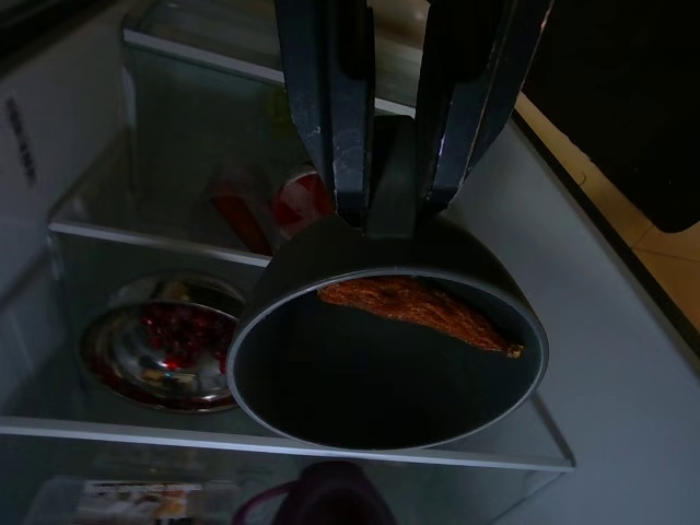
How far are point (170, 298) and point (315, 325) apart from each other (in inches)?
8.95

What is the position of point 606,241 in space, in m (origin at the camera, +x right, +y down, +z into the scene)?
(0.229, -0.027, 0.387)

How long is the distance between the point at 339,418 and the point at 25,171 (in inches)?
11.54

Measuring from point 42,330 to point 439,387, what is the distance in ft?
1.18

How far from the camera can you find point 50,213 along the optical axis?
13.95 inches

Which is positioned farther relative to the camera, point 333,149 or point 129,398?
point 129,398

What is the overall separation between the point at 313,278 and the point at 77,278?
377 mm

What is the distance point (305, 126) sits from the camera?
7.3 cm

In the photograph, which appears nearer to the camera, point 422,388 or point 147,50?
point 422,388

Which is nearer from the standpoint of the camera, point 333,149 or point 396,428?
point 333,149

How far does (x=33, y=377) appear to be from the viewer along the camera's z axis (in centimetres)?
36.6

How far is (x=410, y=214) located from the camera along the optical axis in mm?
93

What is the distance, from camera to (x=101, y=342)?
37.1 centimetres

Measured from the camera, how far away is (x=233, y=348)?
0.12 m

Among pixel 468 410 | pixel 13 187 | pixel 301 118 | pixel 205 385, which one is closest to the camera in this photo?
pixel 301 118

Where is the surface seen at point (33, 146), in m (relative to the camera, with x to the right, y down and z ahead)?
(-0.231, -0.091, 0.311)

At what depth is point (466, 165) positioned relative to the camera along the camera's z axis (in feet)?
0.26

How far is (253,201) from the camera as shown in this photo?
574 millimetres

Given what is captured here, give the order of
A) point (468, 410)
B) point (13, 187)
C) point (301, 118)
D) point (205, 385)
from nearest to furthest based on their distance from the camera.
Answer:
point (301, 118) → point (468, 410) → point (13, 187) → point (205, 385)

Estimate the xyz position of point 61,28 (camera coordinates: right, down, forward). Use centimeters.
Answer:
(-23.2, -19.4, 34.3)

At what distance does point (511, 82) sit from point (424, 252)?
3.8 centimetres

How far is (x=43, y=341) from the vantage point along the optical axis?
37.5cm

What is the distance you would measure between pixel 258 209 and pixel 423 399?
0.44 metres
